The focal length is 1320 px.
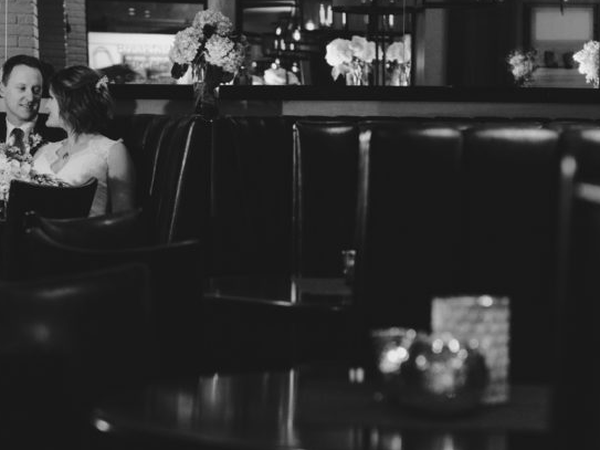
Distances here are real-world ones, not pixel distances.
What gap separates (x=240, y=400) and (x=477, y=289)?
942 mm

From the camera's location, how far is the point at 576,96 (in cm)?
690

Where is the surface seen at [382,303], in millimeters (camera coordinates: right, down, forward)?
(173, 165, 2803)

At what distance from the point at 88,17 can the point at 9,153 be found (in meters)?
4.60

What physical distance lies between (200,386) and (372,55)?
5031mm

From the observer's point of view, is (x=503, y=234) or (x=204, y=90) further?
(x=204, y=90)

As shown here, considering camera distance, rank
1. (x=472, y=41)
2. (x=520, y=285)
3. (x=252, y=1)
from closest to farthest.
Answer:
(x=520, y=285)
(x=472, y=41)
(x=252, y=1)

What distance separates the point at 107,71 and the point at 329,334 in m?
5.13

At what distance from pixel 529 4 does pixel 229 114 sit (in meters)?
1.77

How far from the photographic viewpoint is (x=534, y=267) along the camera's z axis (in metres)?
2.80

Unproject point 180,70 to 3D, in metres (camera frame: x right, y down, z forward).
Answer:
(-0.58, -0.75, 6.39)

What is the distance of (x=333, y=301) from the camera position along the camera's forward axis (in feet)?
10.8

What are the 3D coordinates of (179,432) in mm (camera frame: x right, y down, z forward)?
(-159, 274, 1745)

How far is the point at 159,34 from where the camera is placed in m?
10.3

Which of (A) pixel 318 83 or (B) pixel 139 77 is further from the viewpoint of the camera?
(B) pixel 139 77

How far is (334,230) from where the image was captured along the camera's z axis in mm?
4506

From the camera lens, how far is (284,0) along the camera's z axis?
8.99m

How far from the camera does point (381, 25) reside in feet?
24.8

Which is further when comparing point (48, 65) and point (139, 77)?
point (139, 77)

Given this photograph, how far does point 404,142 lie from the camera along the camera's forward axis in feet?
9.43

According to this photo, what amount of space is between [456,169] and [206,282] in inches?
44.6

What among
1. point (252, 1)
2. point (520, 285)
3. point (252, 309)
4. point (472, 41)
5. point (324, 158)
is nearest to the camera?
point (520, 285)

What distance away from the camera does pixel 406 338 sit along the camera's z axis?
2008mm
